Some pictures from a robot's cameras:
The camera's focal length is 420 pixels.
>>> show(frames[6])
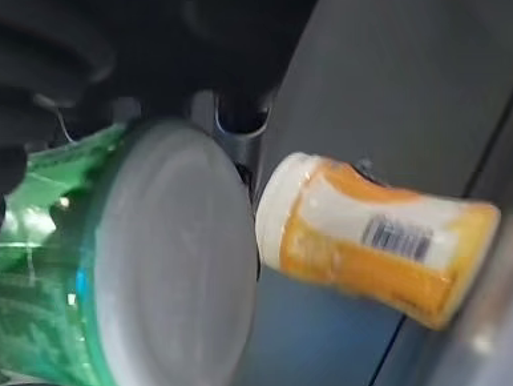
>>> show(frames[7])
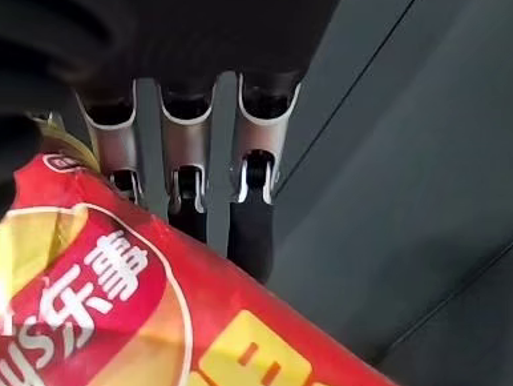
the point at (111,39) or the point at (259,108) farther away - the point at (259,108)
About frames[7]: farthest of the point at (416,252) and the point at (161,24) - the point at (416,252)
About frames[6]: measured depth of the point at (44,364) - 5.9 cm
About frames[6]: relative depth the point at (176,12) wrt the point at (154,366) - 2.2 cm
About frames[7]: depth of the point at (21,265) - 8.6 cm
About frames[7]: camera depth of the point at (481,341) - 47.2 cm
